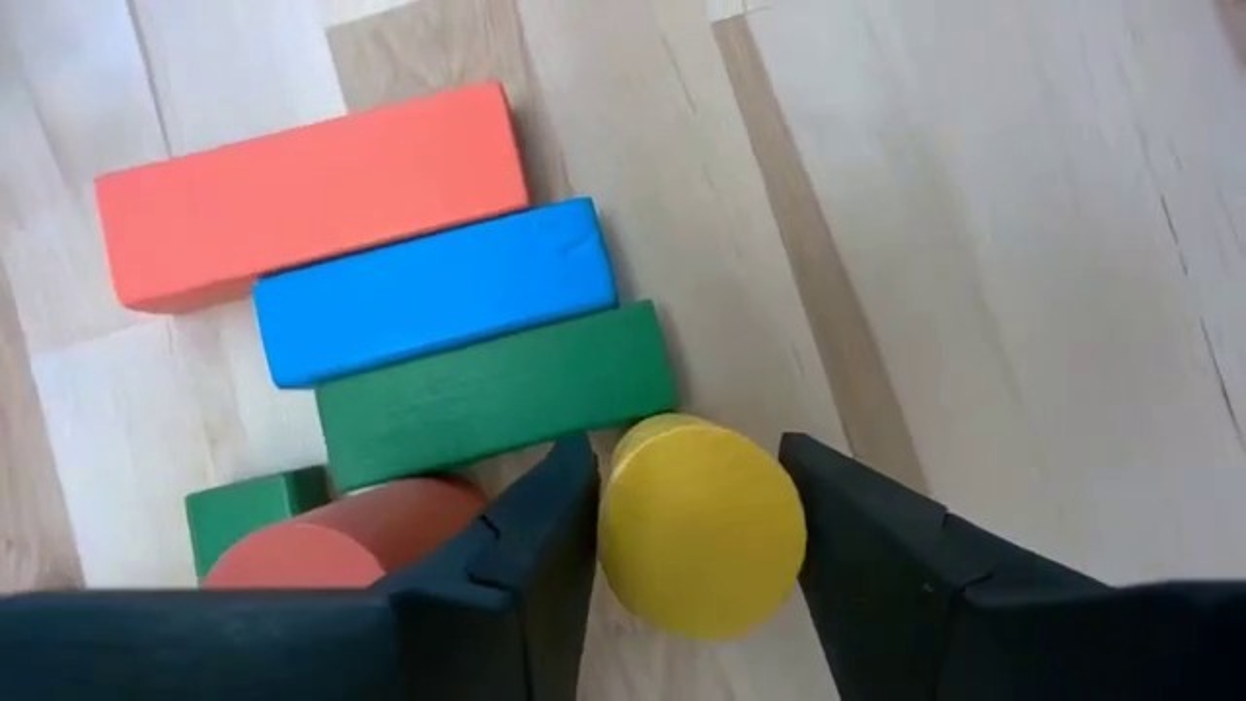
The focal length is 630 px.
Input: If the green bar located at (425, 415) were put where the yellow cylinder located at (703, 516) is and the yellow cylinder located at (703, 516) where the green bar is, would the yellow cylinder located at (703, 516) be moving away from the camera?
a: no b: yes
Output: b
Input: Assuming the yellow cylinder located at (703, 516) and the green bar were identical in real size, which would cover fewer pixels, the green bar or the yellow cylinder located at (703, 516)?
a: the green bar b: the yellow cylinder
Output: a
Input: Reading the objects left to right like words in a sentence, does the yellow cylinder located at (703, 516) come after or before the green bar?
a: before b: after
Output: b
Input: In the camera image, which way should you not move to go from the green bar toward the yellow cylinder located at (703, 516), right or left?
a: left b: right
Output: a
